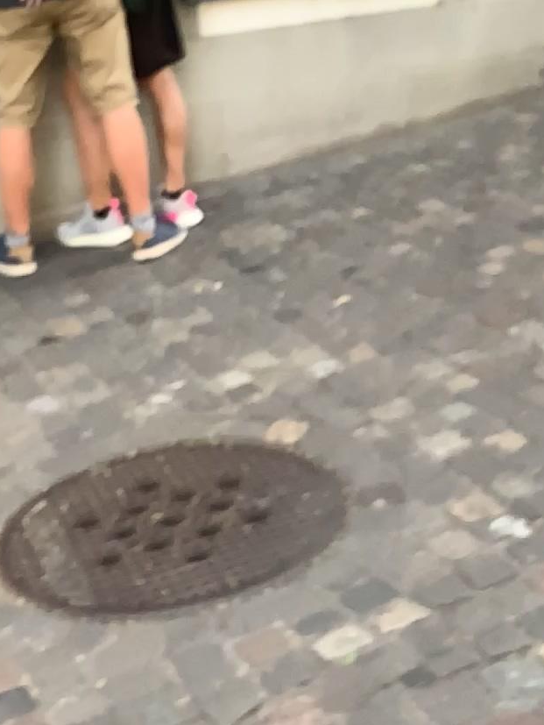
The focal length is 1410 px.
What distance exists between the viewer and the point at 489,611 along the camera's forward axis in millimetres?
2403

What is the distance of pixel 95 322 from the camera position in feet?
13.1

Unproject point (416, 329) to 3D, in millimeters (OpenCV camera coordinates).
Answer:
(375, -87, 3638)

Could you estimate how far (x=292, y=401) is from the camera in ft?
10.9

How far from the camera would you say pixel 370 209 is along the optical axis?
460cm

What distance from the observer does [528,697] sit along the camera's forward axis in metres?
2.18

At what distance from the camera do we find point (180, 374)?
3.56 m

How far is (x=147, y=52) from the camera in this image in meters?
4.58

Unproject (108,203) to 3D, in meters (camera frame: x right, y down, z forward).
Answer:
(-0.53, -0.52, 4.62)

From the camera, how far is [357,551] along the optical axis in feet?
8.65

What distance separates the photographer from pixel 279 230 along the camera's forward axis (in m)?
4.53

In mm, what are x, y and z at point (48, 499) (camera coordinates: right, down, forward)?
(-465, 286, 2982)
